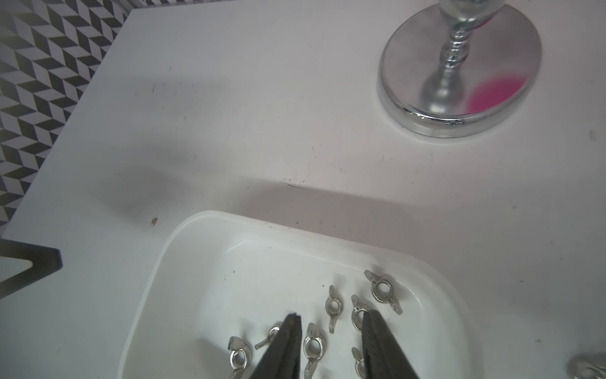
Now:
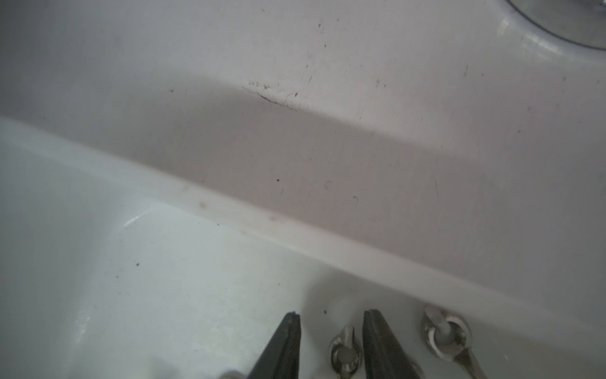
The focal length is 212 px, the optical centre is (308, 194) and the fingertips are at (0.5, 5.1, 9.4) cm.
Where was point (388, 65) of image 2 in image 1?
[345, 161]
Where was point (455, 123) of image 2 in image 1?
[379, 183]
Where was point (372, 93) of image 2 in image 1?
[339, 175]
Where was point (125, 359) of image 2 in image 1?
[227, 320]
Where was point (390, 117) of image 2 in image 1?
[348, 185]
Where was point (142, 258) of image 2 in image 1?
[236, 268]
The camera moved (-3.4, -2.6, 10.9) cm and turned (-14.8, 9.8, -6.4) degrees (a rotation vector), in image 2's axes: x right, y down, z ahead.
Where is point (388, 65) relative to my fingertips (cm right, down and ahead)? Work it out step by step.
In image 1: (345, 161)
Lens distortion: small
With the camera's turn undone = (345, 161) rotated by (14.8, -9.8, 6.4) degrees = (316, 105)
Parallax in x = 316 - 388 = -72 px
Pixels from centre = 316 - 308 = 8 px
Depth = (focal length × move right - pixels from centre × move ahead) / parallax = (212 × (-3.4) - 8 × 10.9) / (-72) = (-720.8 - 87.2) / (-72) = -808 / (-72) = 11.2 cm
Right of the camera ≈ 4.2 cm
Down from the camera ≈ -6.3 cm
From the fingertips = (right, down, depth) - fingertips = (4.2, -6.3, 11.2) - (0.5, 5.1, 9.4) = (3.7, -11.4, 1.8) cm
If I closed now, would that point be between the fingertips? no
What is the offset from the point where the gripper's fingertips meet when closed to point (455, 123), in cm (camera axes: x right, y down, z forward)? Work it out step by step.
In image 1: (379, 183)
Lens distortion: small
With the camera's turn undone = (379, 183) rotated by (14.8, -9.8, 6.4) degrees = (346, 134)
Parallax in x = 346 - 455 = -109 px
Pixels from centre = 346 - 308 = 38 px
Depth = (focal length × move right - pixels from centre × move ahead) / parallax = (212 × (-3.4) - 38 × 10.9) / (-109) = (-720.8 - 414.2) / (-109) = -1135 / (-109) = 10.4 cm
Right of the camera ≈ 7.1 cm
Down from the camera ≈ -3.3 cm
From the fingertips = (right, down, depth) - fingertips = (7.1, -3.3, 10.4) - (0.5, 5.1, 9.4) = (6.6, -8.4, 1.0) cm
If I closed now, would that point be between the fingertips? no
